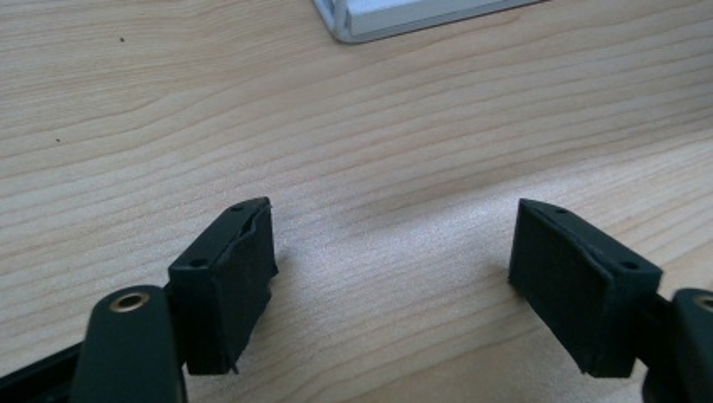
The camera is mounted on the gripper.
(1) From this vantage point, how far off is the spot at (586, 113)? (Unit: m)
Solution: The spot at (586, 113) sits about 0.136 meters away.
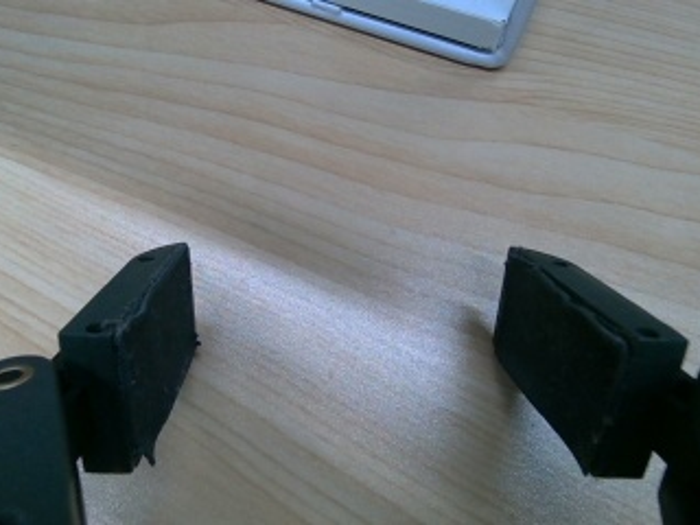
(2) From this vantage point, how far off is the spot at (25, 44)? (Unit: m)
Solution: The spot at (25, 44) sits about 0.143 meters away.
